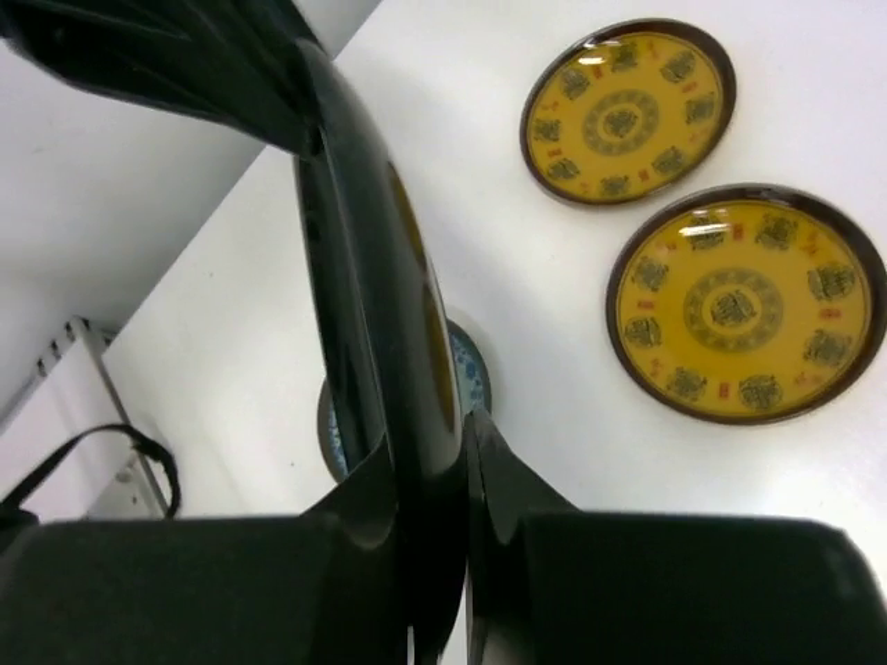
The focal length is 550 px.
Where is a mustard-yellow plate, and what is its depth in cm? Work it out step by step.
Position in the image: (746, 297)
Edges: (747, 184), (747, 423)
Size in pixels = 423 - 184 = 239 px
Real size: about 15.1 cm
Distance = focal length * real size / size in pixels = 550 * 15.1 / 239 = 34.7 cm
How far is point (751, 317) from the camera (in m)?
0.328
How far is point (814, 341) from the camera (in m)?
0.308
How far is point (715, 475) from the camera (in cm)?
31.6
